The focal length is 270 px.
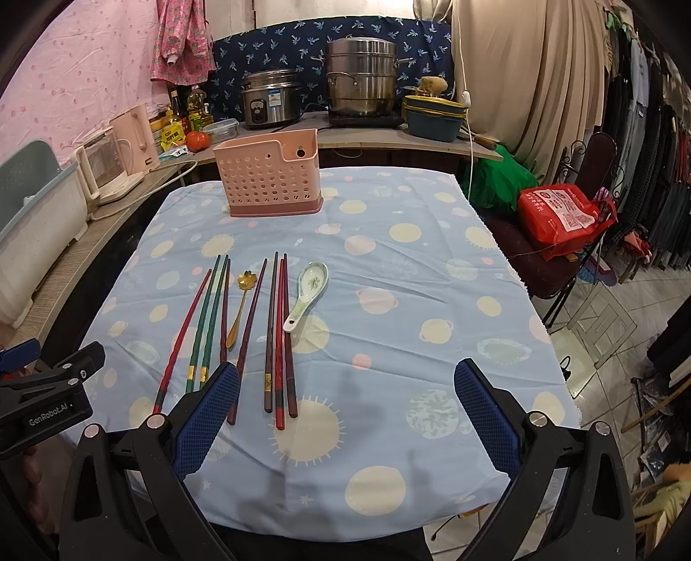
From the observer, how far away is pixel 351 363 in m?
0.27

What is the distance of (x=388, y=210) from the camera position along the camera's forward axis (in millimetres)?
469

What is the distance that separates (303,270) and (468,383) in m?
0.28

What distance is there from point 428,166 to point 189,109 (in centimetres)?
104.8

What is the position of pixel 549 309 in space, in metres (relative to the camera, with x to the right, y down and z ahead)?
(0.987, 0.092, 1.037)

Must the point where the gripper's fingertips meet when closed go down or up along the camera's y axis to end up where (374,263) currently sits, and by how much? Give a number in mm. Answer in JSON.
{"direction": "up", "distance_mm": 74}

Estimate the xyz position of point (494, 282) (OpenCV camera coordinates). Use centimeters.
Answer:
(20.9, -1.1, 34.0)

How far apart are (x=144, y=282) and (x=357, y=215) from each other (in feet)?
1.30

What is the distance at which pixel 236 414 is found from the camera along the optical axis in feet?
0.74

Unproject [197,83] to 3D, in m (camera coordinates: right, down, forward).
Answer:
(-0.720, -0.994, 0.835)

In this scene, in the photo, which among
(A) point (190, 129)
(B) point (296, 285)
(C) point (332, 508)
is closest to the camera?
(C) point (332, 508)

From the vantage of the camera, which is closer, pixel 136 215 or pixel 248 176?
pixel 248 176

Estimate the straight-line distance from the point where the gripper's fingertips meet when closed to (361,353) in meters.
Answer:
0.15

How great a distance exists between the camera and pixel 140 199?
46.4 centimetres

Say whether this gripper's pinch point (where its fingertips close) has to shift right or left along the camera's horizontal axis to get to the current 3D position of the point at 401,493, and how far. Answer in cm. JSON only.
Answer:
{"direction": "right", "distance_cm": 4.4}

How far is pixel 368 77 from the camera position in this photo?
712mm

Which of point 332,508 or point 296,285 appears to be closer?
point 332,508

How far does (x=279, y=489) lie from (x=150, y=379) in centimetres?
20.1

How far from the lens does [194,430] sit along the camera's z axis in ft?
0.22

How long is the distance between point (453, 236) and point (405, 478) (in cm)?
36.1

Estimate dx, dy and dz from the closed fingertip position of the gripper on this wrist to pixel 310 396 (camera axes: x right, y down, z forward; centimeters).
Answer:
(-3.6, 6.6, 11.2)

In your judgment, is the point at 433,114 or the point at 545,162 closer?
the point at 433,114

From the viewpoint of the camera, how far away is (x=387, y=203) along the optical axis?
1.604ft

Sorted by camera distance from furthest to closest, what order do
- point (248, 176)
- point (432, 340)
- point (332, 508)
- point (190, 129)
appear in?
point (190, 129), point (248, 176), point (432, 340), point (332, 508)

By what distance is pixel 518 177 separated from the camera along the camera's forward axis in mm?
871

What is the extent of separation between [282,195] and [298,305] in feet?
0.80

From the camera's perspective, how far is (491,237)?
0.42m
